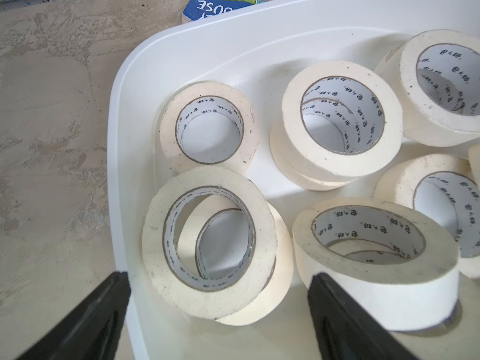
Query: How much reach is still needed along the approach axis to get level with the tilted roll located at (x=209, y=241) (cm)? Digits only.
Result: 12.1
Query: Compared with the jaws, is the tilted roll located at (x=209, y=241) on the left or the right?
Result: left
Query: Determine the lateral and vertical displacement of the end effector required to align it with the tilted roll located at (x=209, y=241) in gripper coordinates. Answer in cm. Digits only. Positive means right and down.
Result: (-1.7, 10.0)
